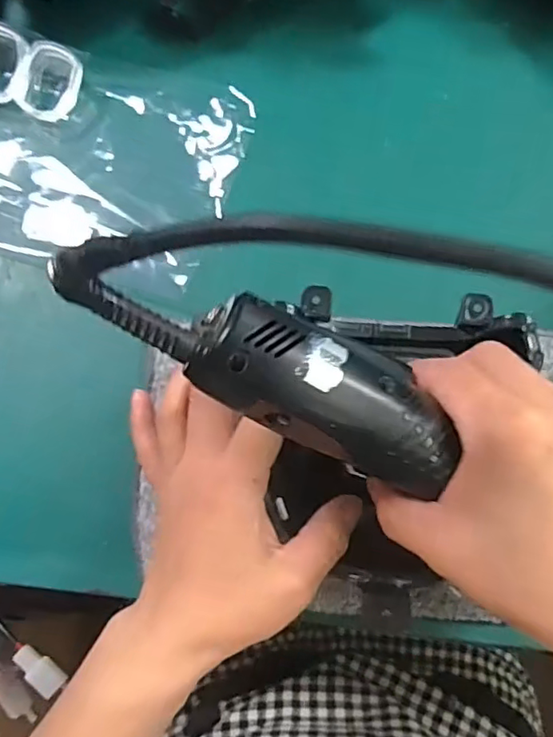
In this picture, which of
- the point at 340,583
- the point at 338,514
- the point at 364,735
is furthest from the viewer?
the point at 364,735

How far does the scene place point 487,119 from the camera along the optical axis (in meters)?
0.37

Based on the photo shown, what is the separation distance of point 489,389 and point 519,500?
0.04 meters

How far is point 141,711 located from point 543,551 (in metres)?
0.17

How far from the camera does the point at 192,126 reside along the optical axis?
375mm

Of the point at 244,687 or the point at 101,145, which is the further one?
the point at 244,687

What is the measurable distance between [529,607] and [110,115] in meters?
0.36

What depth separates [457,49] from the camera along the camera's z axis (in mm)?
380

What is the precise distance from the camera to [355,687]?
1.407ft

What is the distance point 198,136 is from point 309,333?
22.4 cm

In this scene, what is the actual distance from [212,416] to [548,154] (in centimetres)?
27.0

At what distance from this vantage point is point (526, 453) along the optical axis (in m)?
0.18

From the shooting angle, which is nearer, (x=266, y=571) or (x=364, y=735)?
(x=266, y=571)

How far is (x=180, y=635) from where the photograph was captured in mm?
229

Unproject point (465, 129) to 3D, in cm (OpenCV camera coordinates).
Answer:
(11.7, -14.7, 37.0)

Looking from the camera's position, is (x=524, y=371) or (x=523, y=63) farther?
(x=523, y=63)

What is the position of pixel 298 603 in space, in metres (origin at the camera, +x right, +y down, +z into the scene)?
(0.009, 0.098, 0.237)

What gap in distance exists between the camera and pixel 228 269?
13.88 inches

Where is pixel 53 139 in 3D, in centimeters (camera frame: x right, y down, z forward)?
(-13.5, -13.8, 37.5)

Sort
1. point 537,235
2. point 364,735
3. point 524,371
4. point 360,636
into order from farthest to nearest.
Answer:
point 360,636 > point 364,735 > point 537,235 > point 524,371

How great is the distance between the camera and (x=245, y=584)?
0.23 meters

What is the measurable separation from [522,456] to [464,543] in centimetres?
3.6

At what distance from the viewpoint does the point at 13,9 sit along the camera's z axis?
40.2 cm
